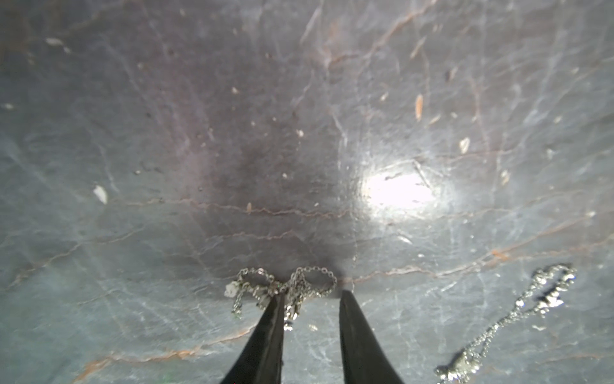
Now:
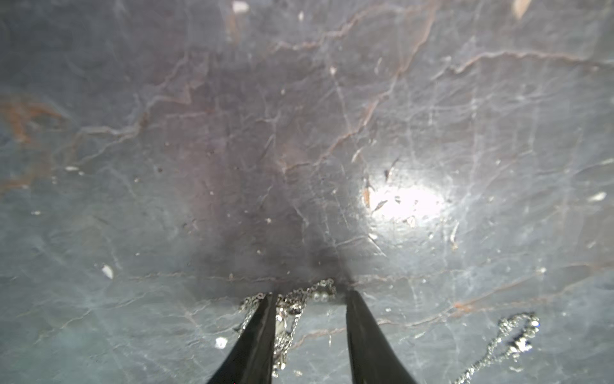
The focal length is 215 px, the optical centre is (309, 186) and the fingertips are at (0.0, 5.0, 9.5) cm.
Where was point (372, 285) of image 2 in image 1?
[408, 224]
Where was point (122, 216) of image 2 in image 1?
[120, 117]
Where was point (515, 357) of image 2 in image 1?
[544, 313]
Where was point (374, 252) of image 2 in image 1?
[417, 183]
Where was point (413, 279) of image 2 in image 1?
[453, 218]
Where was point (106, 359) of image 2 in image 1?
[98, 307]
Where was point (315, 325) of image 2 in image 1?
[339, 272]
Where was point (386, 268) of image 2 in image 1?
[427, 203]
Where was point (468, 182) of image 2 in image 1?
[537, 95]
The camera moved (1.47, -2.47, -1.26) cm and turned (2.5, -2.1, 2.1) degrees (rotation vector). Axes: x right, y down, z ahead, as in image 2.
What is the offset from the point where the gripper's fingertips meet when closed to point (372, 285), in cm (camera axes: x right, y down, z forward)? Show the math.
Match in image 1: (408, 224)
Lens distortion: small
Without the rotation = (408, 224) rotated by (-2.5, 2.1, -2.1) degrees = (420, 231)
Disparity in y = 231 - 285 = -54 px
Pixels from centre = 231 - 186 = 45 px
Depth = (focal length * move down - pixels from centre * move ahead) / disparity = (215 * (-2.47) - 45 * (-1.26)) / (-54) = (-531.05 - (-56.7)) / (-54) = -474.35 / (-54) = 8.8 cm
Right of the camera: about 2.6 cm
Down from the camera: about 3.8 cm
From the fingertips = (right, down, depth) - fingertips = (2.6, 3.8, 8.8) - (0.0, 5.0, 9.5) = (2.6, -1.2, -0.7) cm
Between the fingers? maybe
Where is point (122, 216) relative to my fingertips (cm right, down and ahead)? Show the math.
Match in image 1: (120, 117)
Lens distortion: small
Without the rotation = (120, 117) rotated by (-2.5, 2.1, -2.1) degrees = (134, 136)
Disparity in y = 136 - 216 = -80 px
Pixels from centre = 136 - 186 = -50 px
Depth = (focal length * move down - pixels from centre * move ahead) / disparity = (215 * (-2.47) - (-50) * (-1.26)) / (-80) = (-531.05 - 63) / (-80) = -594.05 / (-80) = 7.4 cm
Right of the camera = (x - centre x) * depth / focal length = (122 - 309) * 7.4 / 215 = -6.4 cm
Down from the camera = (y - centre y) * depth / focal length = (216 - 186) * 7.4 / 215 = 1.0 cm
From the fingertips = (right, down, depth) - fingertips = (-6.4, 1.0, 7.4) - (0.0, 5.0, 9.5) = (-6.4, -4.0, -2.1) cm
Between the fingers? no
